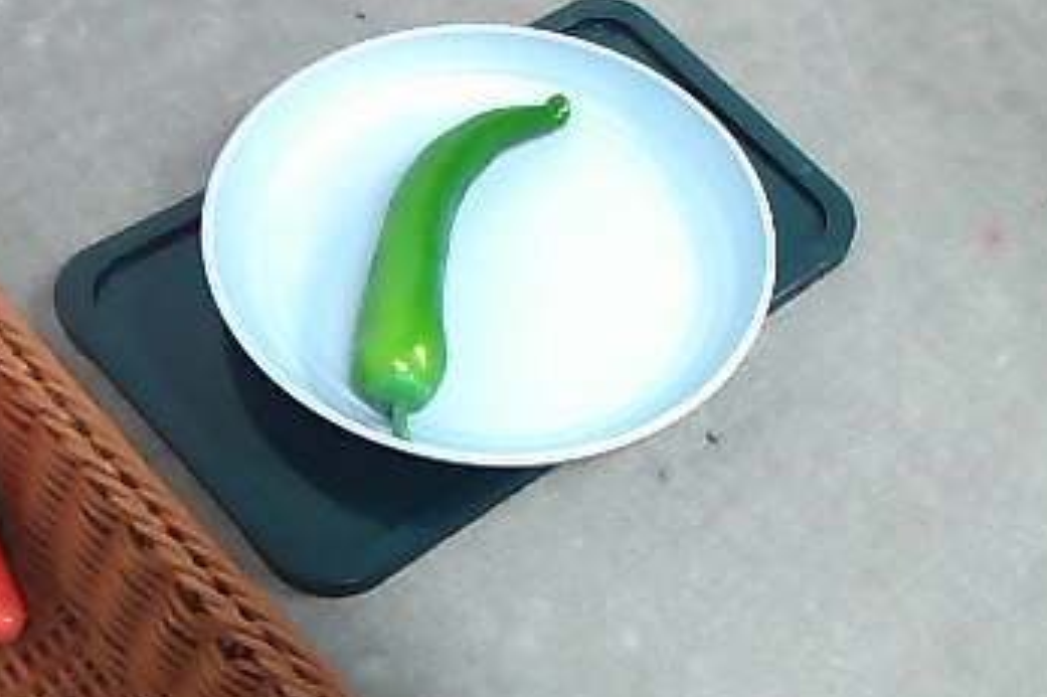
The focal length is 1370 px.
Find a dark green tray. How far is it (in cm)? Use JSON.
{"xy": [336, 508], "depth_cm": 45.3}
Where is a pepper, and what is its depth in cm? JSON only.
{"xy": [396, 372], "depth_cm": 45.0}
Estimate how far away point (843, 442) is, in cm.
50.4
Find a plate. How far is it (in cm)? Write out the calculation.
Position in the image: (614, 245)
Endpoints: (203, 245), (773, 245)
Size in pixels = 773 - 203 = 570 px
True size ≈ 20.1 cm
Distance = focal length × true size / size in pixels = 1370 × 20.1 / 570 = 48.3 cm
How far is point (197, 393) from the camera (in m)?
0.465
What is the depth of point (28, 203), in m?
0.495
